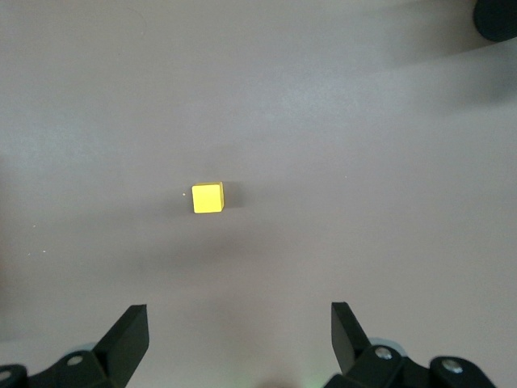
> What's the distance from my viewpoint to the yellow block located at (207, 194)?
22 in
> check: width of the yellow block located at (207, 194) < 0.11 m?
yes
